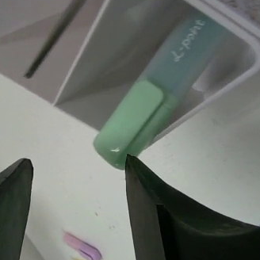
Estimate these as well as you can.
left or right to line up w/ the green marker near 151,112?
Right, that's it.

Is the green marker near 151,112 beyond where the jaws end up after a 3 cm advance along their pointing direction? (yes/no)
no

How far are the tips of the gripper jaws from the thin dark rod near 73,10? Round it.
Close to 8 cm.

